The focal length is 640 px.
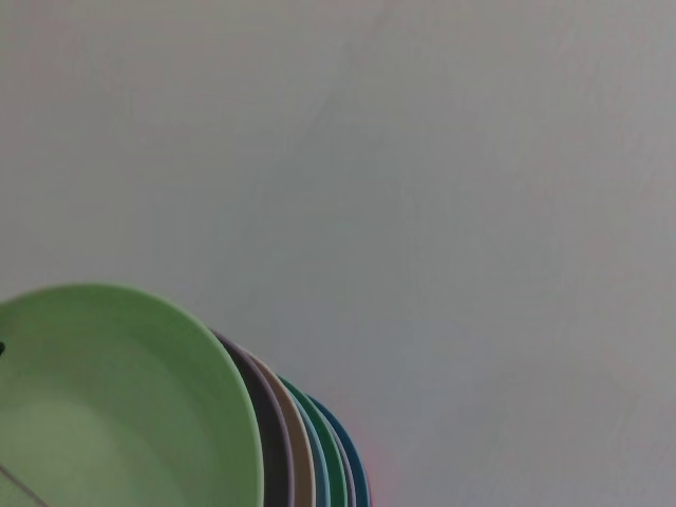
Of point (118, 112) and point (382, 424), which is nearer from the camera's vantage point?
point (382, 424)

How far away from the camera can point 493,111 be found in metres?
0.58

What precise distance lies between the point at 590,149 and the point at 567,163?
0.02m

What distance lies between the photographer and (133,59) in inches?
26.13

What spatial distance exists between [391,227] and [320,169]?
0.300 feet

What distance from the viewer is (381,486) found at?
1.603 feet

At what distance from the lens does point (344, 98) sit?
2.037ft

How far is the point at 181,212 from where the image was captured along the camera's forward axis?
598 millimetres

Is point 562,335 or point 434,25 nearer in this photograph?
point 562,335

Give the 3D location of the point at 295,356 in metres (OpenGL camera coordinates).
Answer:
(-0.042, -0.085, -0.537)

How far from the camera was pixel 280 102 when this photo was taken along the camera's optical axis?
0.63m

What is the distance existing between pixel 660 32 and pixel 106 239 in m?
0.54

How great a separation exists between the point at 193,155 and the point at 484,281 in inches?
11.80

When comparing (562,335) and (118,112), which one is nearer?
(562,335)

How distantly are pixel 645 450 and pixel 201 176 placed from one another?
437mm

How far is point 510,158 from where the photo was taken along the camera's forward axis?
564 mm

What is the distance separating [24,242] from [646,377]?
547 mm

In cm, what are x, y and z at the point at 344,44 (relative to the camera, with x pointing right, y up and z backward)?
(0.0, 21.0, -64.3)

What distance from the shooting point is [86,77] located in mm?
662

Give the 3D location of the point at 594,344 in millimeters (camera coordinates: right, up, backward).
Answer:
(190, -69, -492)

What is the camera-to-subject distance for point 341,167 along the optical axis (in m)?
0.59
